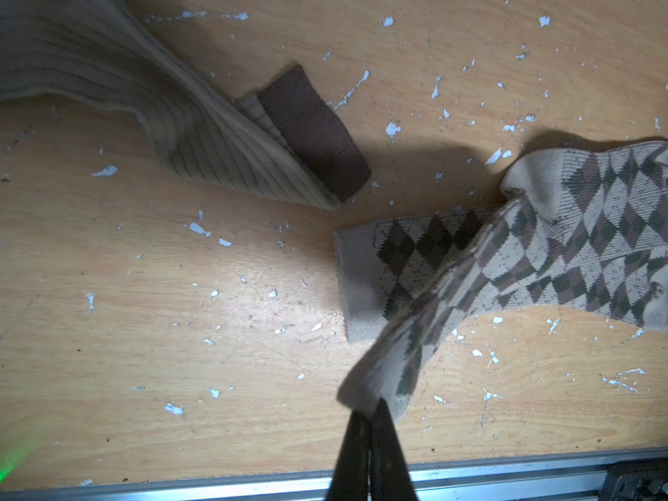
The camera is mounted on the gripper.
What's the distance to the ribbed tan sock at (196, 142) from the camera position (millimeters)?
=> It's roughly 152 millimeters from the lens.
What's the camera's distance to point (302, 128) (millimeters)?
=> The depth is 158 millimeters.
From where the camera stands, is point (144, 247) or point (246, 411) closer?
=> Going with point (144, 247).
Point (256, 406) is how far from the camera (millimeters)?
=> About 197 millimeters from the camera.
